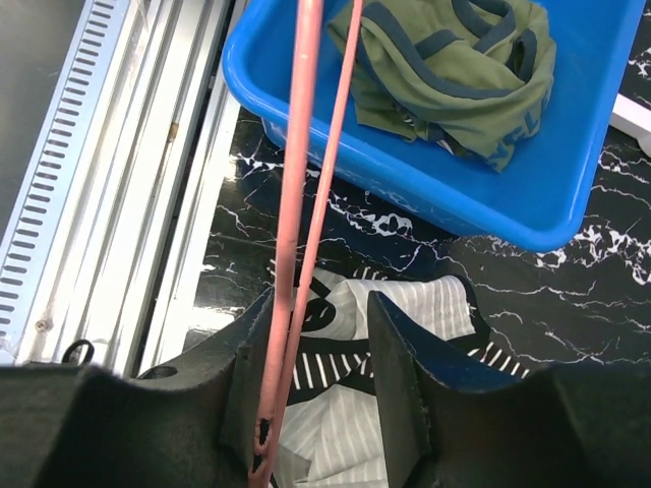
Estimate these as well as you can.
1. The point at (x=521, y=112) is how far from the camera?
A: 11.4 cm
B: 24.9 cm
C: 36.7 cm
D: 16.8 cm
C
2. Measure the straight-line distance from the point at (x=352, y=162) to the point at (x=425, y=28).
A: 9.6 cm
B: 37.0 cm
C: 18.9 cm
C
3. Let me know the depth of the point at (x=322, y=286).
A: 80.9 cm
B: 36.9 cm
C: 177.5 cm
B
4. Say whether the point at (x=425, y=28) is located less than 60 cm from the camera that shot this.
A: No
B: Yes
B
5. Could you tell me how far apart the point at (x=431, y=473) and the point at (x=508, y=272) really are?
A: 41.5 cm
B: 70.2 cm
A
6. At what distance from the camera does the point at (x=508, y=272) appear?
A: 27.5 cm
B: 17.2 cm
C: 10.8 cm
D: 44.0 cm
D
